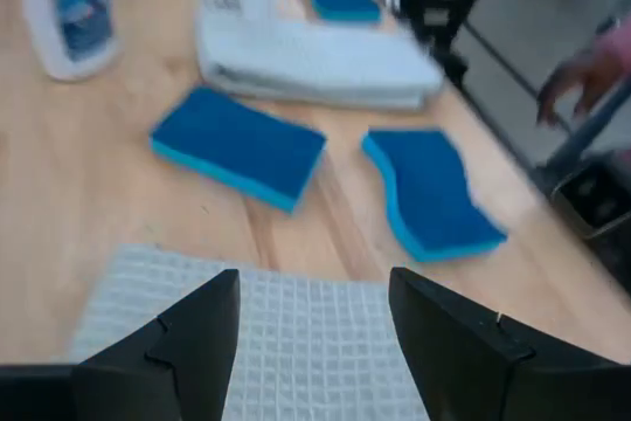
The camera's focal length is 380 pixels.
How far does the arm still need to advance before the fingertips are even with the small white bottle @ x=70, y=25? Approx. 17.9 cm.
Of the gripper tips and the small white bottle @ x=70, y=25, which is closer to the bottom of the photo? The gripper tips.
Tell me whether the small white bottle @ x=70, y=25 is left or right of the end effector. Left.
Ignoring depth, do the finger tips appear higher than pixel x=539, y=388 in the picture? Yes.
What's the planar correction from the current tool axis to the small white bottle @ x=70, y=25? Left: 14.8 cm, up: 8.9 cm.
